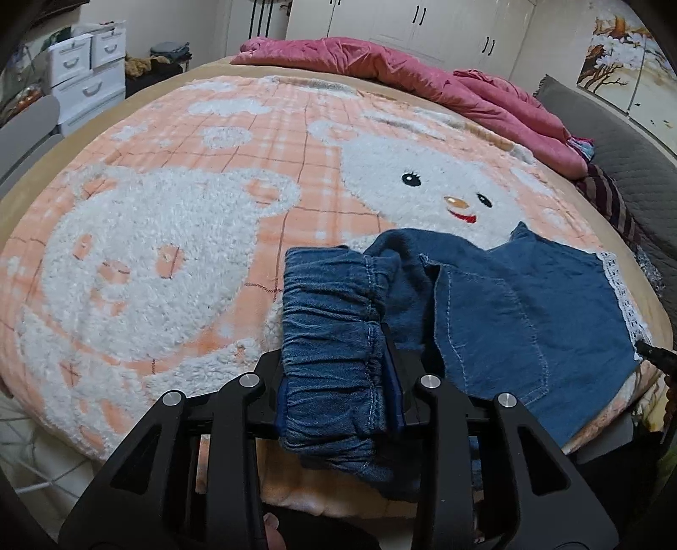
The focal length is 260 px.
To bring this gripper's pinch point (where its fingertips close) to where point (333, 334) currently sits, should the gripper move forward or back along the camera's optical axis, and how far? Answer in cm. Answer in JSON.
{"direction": "back", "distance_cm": 2.7}

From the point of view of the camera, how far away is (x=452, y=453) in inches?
1.86

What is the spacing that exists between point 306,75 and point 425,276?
84.7 cm

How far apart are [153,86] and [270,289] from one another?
764 millimetres

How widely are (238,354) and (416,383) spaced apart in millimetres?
92

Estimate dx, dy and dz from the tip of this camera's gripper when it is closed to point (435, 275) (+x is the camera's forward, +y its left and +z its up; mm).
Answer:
(19, -59, 31)

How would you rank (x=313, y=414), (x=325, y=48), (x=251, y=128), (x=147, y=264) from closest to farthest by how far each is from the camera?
(x=313, y=414) → (x=147, y=264) → (x=251, y=128) → (x=325, y=48)

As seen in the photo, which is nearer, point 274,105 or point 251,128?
point 251,128

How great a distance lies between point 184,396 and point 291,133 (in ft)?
1.050

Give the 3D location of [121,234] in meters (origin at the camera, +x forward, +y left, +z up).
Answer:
(0.146, 0.165, 0.027)

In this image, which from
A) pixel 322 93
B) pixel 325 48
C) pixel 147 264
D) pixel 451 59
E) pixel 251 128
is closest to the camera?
pixel 147 264

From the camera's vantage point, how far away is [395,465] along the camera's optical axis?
0.081 meters

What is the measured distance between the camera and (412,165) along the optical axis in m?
0.318

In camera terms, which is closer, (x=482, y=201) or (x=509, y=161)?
(x=482, y=201)

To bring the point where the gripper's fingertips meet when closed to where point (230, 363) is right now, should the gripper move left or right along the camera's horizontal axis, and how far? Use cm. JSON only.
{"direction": "left", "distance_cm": 5.5}

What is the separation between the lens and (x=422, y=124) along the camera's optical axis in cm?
46.6

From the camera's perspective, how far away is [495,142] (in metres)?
0.550

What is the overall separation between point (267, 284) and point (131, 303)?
0.090 m

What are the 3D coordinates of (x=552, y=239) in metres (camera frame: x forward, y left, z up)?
(0.300, -0.331, 0.046)

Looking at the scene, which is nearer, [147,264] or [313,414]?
[313,414]

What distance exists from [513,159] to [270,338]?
27.59 inches

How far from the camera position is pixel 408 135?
401 millimetres

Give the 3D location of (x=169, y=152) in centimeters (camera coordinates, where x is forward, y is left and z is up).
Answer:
(22.6, 18.9, 13.1)

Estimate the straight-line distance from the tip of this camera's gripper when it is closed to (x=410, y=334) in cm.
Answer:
3.9

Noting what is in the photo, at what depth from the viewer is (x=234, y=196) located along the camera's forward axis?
19.8 centimetres

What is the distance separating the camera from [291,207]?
205 millimetres

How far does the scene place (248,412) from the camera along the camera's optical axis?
0.066m
